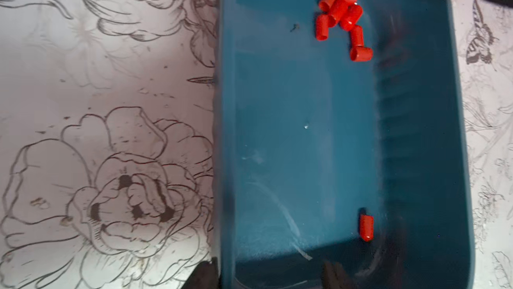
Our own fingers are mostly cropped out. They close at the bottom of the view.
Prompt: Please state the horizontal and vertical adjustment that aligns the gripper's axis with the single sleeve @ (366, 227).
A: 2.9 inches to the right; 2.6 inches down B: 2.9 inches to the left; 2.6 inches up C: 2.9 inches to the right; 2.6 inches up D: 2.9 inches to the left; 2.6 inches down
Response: A

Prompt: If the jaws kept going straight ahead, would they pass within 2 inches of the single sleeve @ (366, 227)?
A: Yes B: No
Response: B

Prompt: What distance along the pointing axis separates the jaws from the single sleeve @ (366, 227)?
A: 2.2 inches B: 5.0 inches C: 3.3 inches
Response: C

